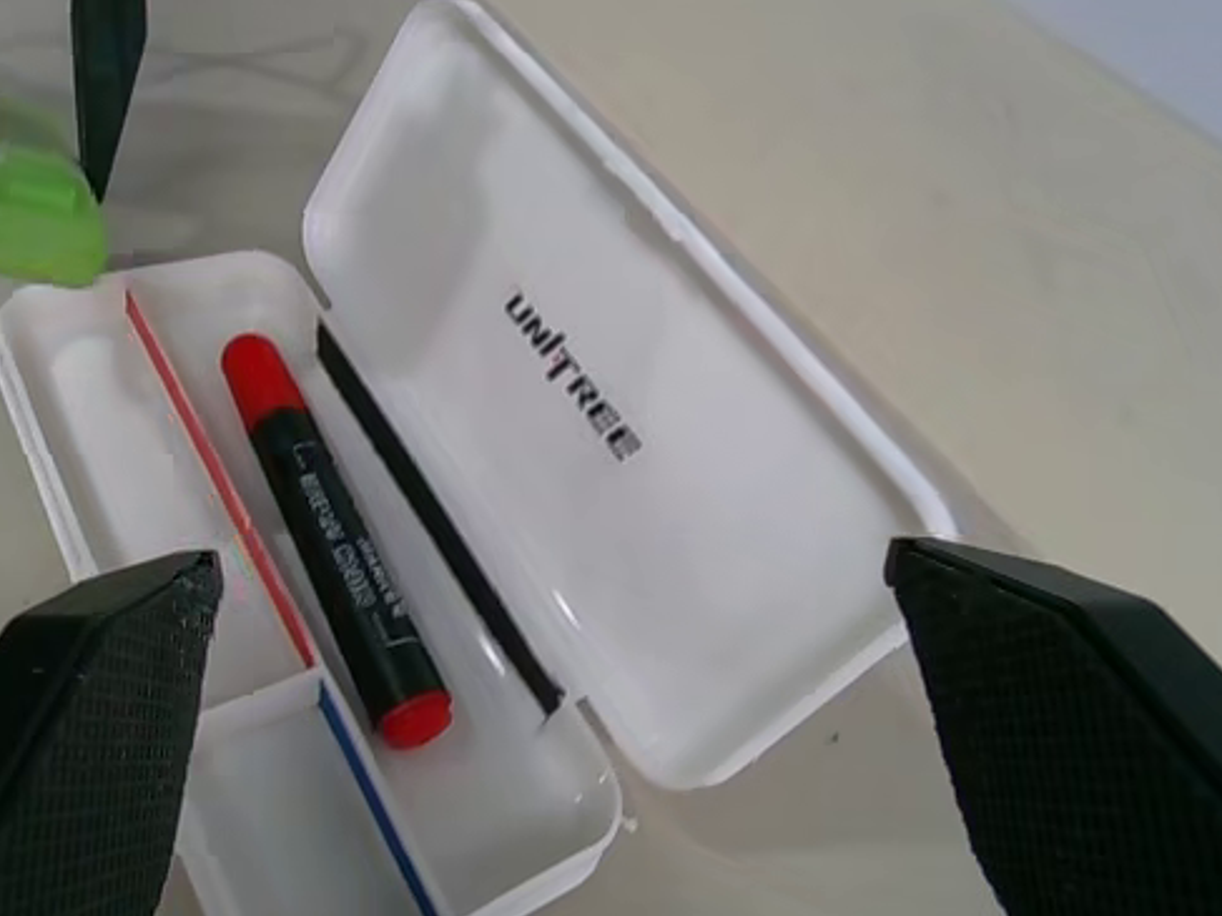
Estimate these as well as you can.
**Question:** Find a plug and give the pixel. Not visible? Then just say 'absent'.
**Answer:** absent

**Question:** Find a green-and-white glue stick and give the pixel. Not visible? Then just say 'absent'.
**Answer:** absent

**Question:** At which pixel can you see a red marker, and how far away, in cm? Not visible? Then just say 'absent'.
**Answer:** (334, 535), 24cm

